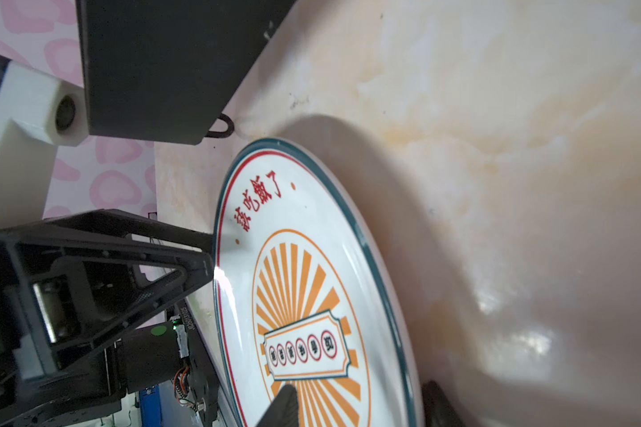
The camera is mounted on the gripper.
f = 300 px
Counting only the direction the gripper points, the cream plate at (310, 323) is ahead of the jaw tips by 4.9 centimeters.
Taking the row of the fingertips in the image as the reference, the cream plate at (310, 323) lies above it.
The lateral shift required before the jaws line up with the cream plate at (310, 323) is 2.3 centimeters left.
